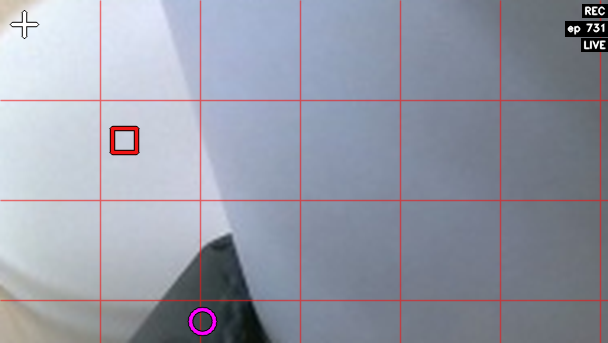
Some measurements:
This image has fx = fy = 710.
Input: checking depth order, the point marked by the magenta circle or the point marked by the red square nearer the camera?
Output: point marked by the magenta circle
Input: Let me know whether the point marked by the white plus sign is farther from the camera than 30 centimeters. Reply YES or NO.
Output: NO
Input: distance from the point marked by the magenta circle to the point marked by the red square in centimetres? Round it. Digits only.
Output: 8
